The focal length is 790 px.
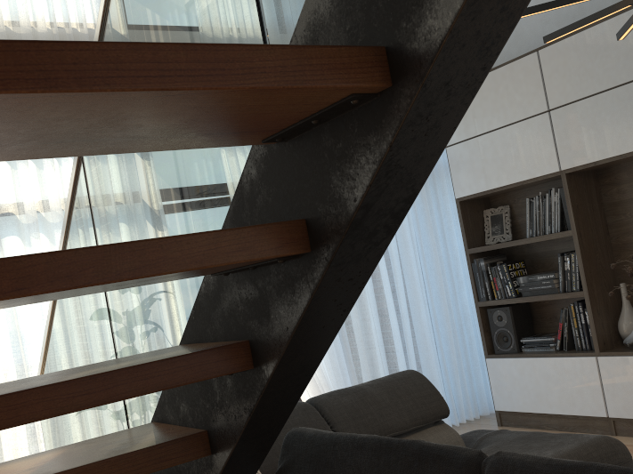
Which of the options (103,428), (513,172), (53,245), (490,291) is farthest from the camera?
(490,291)

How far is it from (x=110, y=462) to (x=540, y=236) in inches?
163

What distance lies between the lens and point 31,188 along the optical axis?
4553 mm

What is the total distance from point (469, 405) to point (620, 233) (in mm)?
1820

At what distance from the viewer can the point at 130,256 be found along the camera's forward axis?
3.35 feet

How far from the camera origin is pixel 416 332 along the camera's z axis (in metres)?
5.90

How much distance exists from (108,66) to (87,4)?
4555 mm

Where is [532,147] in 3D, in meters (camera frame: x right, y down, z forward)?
(1.41, -0.58, 5.10)

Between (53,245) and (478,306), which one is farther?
(478,306)

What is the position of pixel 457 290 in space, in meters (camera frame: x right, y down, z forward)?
(1.09, 0.42, 6.10)

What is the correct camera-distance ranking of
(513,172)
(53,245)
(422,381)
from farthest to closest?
(513,172), (53,245), (422,381)

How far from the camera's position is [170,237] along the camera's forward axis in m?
1.05

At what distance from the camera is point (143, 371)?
127 centimetres

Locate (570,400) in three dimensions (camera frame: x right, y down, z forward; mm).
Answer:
(1657, 1070, 5088)

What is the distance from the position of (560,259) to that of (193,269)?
4.36 metres

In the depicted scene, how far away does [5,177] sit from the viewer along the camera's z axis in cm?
460

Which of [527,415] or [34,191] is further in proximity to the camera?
[527,415]

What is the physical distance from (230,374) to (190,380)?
107 mm

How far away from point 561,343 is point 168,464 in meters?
4.18

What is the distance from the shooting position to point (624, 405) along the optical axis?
4.73m

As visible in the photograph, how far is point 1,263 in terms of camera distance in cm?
94

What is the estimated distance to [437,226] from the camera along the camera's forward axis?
20.2 ft

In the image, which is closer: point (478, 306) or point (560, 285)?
point (560, 285)
